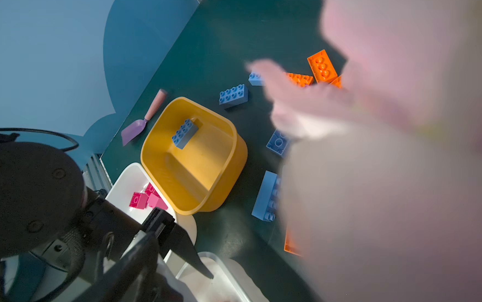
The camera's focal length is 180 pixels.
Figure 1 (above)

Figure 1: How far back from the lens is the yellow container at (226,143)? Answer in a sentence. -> I'd estimate 15.0 inches.
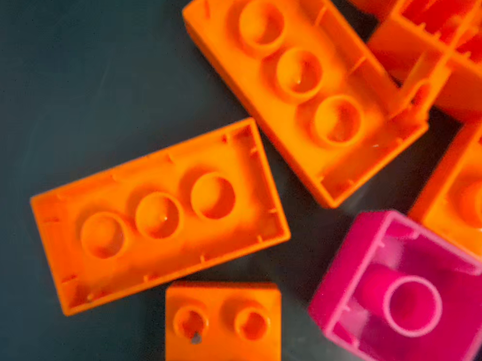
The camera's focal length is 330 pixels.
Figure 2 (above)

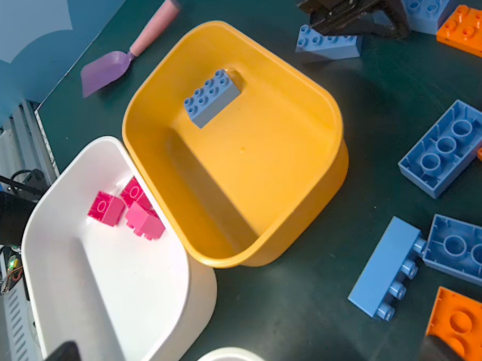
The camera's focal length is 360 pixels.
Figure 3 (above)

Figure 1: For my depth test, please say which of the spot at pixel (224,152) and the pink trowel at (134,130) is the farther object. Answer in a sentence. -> The pink trowel at (134,130) is farther.
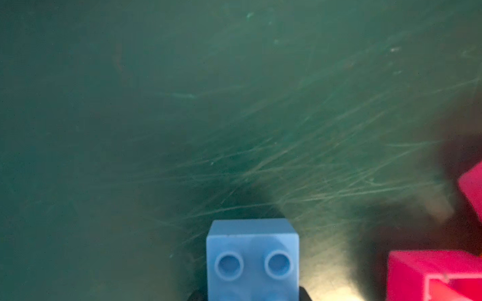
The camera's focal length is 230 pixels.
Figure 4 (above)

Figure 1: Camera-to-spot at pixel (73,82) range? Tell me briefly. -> 22.6 inches or so.
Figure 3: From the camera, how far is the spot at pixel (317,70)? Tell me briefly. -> Depth: 14.5 inches.
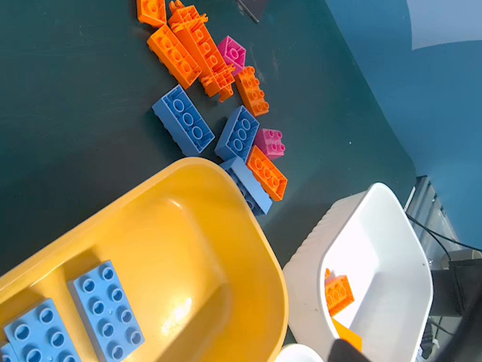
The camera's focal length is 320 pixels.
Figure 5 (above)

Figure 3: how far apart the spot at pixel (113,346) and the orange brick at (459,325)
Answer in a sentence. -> The distance is about 12.1 inches.
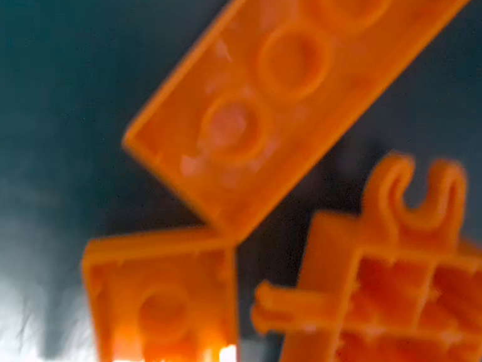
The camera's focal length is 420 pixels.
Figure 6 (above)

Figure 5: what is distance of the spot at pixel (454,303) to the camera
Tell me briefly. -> Around 20.7 inches.
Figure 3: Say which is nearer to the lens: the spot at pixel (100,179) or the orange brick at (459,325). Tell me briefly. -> The orange brick at (459,325), it seems.
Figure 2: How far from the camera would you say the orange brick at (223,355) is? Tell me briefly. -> Looks like 3.0 inches.
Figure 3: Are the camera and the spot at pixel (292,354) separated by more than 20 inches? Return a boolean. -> False
